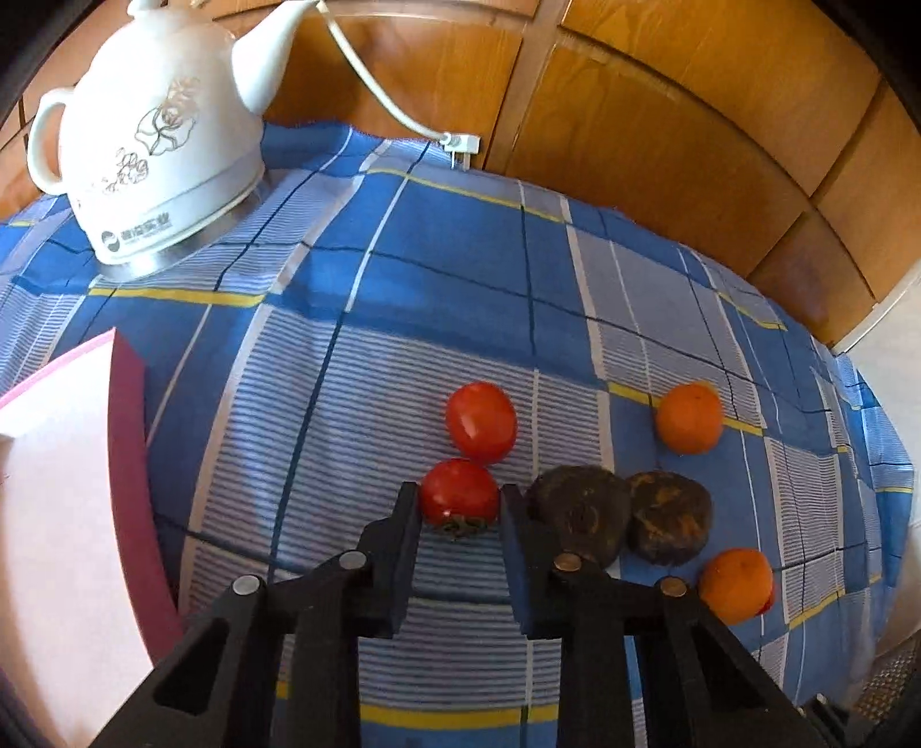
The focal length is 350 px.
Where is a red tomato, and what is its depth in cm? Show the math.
Location: (461, 489)
Edge pixels: (459, 458), (459, 536)
Span in pixels = 536 - 458 = 78 px
Physical span ≈ 2.7 cm
Depth = focal length * physical span / span in pixels = 350 * 2.7 / 78 = 12.1 cm
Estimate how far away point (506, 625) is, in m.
0.110
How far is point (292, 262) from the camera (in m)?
0.163
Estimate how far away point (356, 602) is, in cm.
6.7
